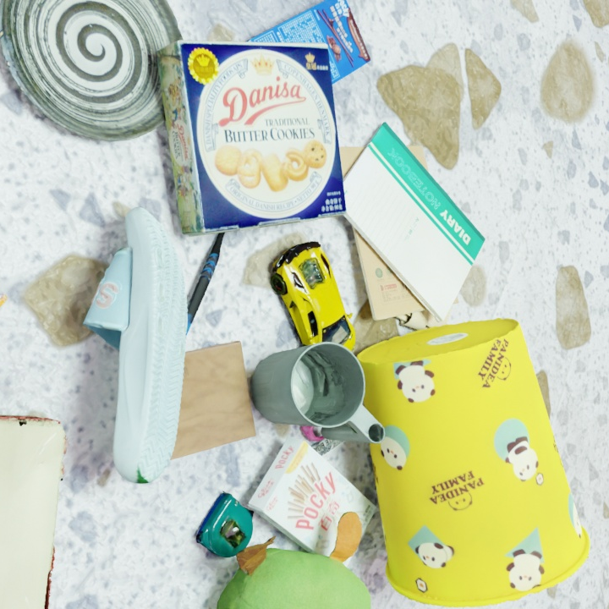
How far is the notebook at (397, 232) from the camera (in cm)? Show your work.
Endpoints: (371, 143), (418, 309)
Physical size ≈ 21.0 cm
Size in the image = √((418 − 371)² + (309 − 143)²) = 173 px
Focal length ≈ 780 px
Distance from the camera = focal length × physical size ÷ size in the image = 780 × 21.0 ÷ 173 = 94.7 cm
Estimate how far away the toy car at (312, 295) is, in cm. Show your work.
Endpoints: (311, 241), (351, 350)
Physical size ≈ 12.8 cm
Size in the image = √((351 − 311)² + (350 − 241)²) = 116 px
Distance from the camera = focal length × physical size ÷ size in the image = 780 × 12.8 ÷ 116 = 86.1 cm
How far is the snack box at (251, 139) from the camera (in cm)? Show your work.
Endpoints: (251, 43), (251, 227)
Physical size ≈ 18.6 cm
Size in the image = 227 − 43 = 184 px
Distance from the camera = focal length × physical size ÷ size in the image = 780 × 18.6 ÷ 184 = 78.8 cm
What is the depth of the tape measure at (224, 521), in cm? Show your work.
Endpoints: (241, 504), (211, 553)
Physical size ≈ 5.8 cm
Size in the image = √((241 − 211)² + (553 − 504)²) = 57 px
Distance from the camera = focal length × physical size ÷ size in the image = 780 × 5.8 ÷ 57 = 79.4 cm
